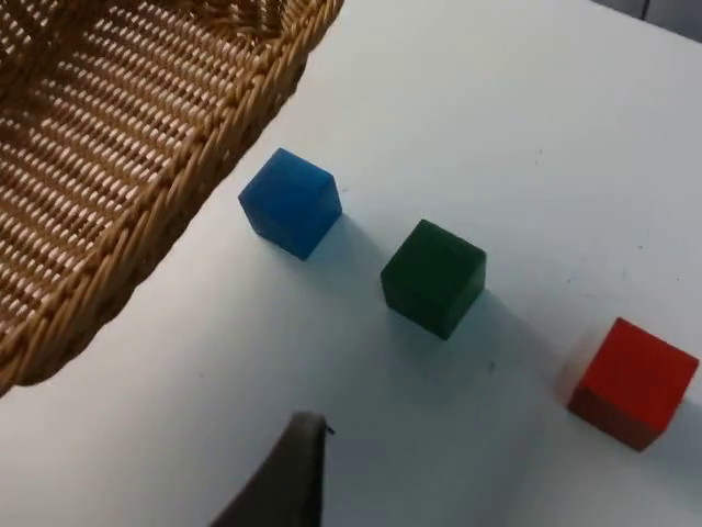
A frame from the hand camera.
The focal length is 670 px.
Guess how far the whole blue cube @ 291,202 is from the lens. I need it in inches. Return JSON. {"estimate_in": 17.5}
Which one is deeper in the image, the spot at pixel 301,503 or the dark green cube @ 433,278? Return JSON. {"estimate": "dark green cube @ 433,278"}
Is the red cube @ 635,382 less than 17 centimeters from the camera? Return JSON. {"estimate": false}
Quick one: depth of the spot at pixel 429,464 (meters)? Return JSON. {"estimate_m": 0.407}
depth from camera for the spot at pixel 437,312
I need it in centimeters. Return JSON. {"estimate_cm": 40.3}
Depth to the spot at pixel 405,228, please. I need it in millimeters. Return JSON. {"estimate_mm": 484}
